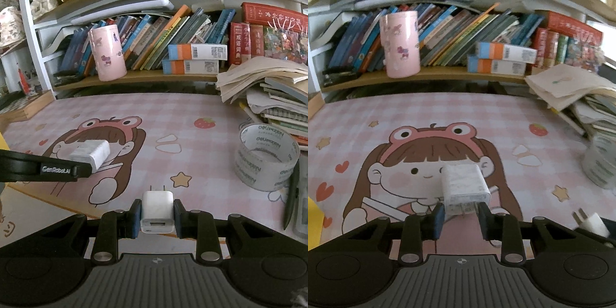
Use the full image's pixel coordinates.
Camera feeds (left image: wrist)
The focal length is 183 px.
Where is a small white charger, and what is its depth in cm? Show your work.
Location: (156, 211)
Endpoints: (157, 190), (157, 234)
Size in the image = 234 - 190 = 44 px
Actual size ≈ 3.3 cm
Distance = focal length * actual size / size in the image = 183 * 3.3 / 44 = 13.7 cm
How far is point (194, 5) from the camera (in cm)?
37.9
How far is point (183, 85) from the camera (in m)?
0.51
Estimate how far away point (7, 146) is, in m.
0.26
